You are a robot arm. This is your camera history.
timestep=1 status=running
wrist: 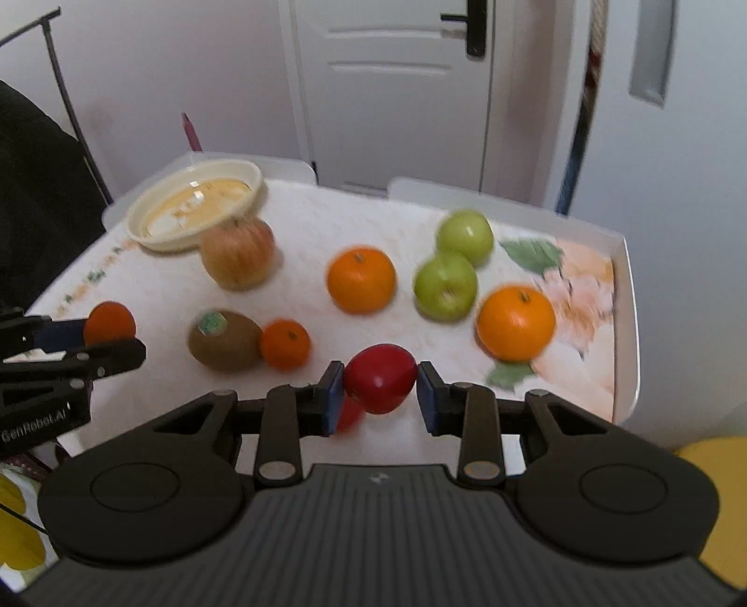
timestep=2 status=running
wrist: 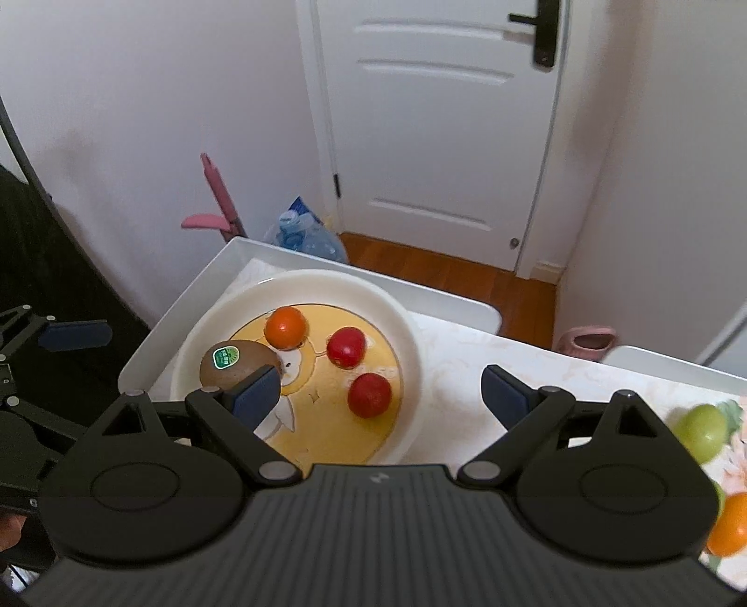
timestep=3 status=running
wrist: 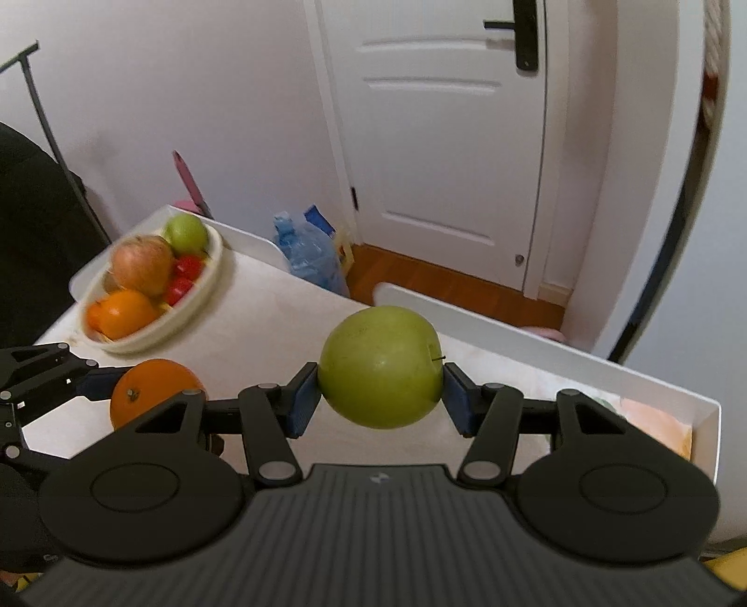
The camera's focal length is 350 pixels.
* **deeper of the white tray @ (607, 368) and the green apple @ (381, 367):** The white tray.
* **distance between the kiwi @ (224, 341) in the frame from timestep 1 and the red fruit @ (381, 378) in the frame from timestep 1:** 15.6 centimetres.
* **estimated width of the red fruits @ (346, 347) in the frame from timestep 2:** 3.1 centimetres.
